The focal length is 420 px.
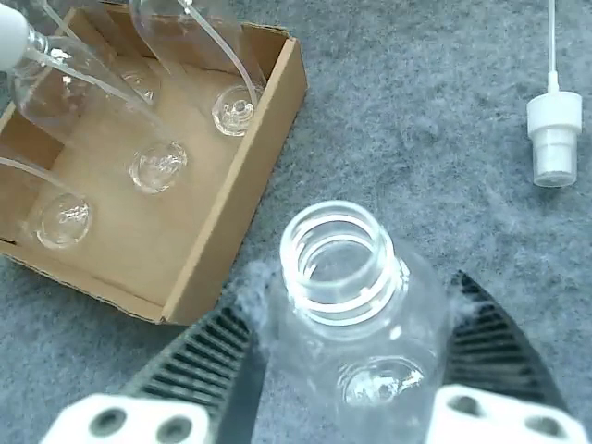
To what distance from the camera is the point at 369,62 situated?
0.808 ft

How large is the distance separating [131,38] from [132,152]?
75 millimetres

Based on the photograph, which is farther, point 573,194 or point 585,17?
point 585,17

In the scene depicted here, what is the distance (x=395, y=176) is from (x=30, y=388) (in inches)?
8.93

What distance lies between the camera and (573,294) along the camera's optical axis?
184 millimetres

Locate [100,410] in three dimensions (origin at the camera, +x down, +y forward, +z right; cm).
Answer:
(3.4, 7.6, -3.5)

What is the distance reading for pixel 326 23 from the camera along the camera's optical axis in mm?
263

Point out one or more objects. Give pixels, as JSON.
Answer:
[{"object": "open bottle", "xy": [356, 356]}]

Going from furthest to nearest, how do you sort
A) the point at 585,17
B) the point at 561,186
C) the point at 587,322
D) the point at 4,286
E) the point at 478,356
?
the point at 4,286, the point at 585,17, the point at 561,186, the point at 587,322, the point at 478,356

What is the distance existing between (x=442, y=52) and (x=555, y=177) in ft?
0.32

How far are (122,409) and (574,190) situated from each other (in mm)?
210

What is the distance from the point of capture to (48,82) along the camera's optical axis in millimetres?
174

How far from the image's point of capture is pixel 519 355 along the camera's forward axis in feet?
0.29

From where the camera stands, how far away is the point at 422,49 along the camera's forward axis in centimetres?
24.2

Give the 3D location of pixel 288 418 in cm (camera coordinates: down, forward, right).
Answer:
(9.1, 19.3, -0.3)

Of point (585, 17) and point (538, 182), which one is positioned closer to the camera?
point (538, 182)

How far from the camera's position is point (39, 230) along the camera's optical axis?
0.25m

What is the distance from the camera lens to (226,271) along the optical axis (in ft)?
0.71
